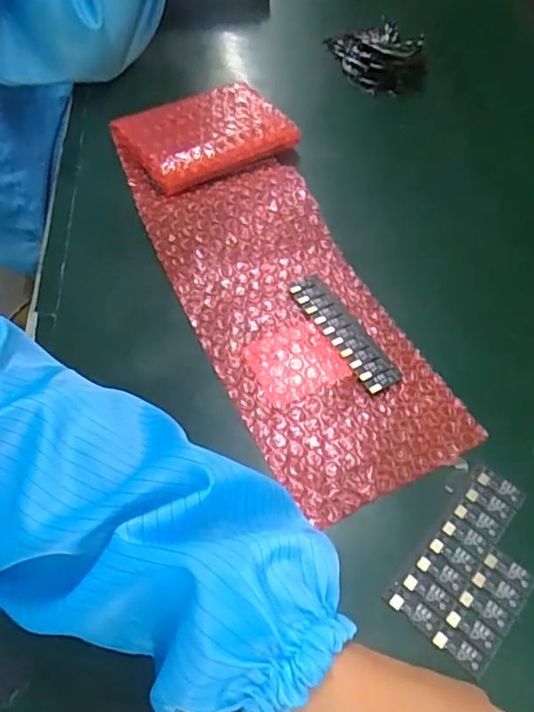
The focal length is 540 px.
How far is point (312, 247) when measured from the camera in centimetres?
38.7

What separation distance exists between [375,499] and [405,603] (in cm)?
5.3

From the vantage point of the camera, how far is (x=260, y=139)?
0.435 meters

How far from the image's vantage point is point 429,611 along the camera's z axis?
0.258m

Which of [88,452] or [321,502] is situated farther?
[321,502]

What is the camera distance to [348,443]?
30.5 cm

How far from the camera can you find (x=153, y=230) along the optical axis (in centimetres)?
39.7

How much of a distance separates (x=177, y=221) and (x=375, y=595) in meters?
0.280

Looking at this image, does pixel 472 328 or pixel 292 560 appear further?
pixel 472 328

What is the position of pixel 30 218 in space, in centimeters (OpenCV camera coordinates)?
(-30.6, -17.8, 70.2)

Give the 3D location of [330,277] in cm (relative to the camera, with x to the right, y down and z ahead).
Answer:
(4.5, -5.5, 37.6)

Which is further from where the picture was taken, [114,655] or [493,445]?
[493,445]

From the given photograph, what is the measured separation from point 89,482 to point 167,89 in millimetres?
434

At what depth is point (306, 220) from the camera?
38.9cm

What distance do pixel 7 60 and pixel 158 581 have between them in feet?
1.598

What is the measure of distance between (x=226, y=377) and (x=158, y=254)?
4.52 inches

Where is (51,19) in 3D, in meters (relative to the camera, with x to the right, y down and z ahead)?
(-0.183, -0.286, 0.463)

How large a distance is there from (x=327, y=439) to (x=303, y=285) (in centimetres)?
11.5

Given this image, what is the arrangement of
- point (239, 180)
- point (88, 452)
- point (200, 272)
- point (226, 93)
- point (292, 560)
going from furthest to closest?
point (226, 93), point (239, 180), point (200, 272), point (88, 452), point (292, 560)

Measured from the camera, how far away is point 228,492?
218 millimetres

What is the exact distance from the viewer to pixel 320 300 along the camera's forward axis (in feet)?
1.184

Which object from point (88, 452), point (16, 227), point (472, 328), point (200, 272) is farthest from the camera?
point (472, 328)

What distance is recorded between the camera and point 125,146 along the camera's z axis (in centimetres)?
44.4
